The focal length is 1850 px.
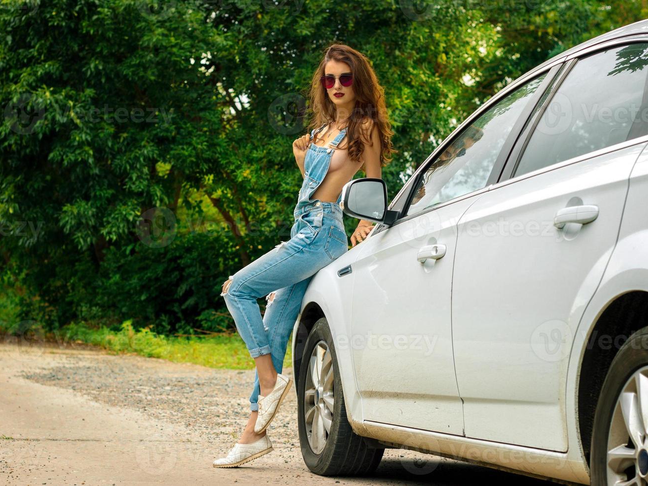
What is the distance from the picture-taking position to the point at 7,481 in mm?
8866

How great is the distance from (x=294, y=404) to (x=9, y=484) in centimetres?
1000

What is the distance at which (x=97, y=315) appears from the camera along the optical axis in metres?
42.0

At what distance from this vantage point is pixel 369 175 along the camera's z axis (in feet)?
33.7

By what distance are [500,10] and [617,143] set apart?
3840 centimetres

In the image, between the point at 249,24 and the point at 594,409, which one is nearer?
the point at 594,409

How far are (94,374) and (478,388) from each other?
17.5 m

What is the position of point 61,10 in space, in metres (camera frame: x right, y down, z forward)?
(-4.67, -4.14, 32.93)

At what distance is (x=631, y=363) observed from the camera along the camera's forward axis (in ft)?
16.4

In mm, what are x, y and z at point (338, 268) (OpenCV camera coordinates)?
(79, 136, 9867)

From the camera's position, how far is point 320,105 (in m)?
11.1

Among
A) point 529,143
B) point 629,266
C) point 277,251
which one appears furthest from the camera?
point 277,251

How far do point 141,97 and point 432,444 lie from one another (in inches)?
1179

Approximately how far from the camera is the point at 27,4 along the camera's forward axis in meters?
32.7

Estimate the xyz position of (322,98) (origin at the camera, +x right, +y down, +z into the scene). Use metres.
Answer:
(-0.01, -0.86, 11.00)

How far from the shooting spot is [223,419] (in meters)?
15.4

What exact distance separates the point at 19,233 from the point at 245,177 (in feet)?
16.0

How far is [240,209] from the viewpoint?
135 ft

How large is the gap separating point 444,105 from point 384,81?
431 centimetres

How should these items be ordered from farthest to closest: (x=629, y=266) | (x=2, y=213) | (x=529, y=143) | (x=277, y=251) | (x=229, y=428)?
(x=2, y=213), (x=229, y=428), (x=277, y=251), (x=529, y=143), (x=629, y=266)

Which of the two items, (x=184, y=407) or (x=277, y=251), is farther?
(x=184, y=407)

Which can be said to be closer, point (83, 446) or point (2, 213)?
point (83, 446)

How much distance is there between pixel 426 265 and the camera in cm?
750
